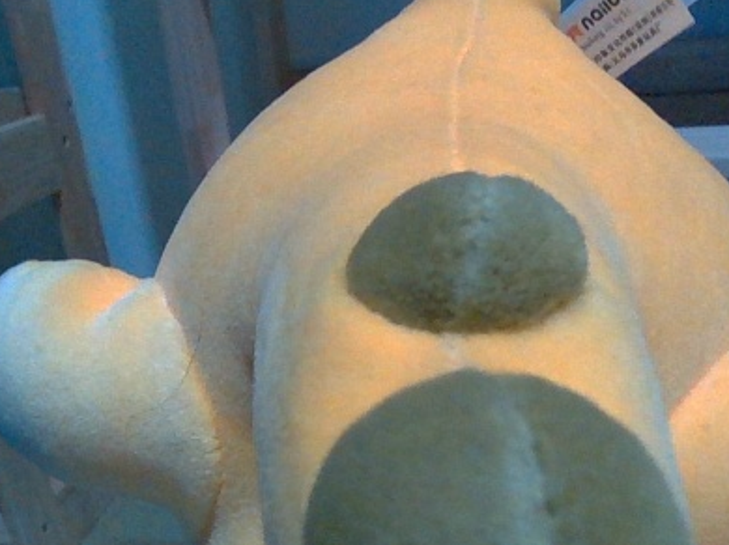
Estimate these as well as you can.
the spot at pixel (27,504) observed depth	83.3cm
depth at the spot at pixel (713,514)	10.9cm
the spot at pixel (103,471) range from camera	12.6cm
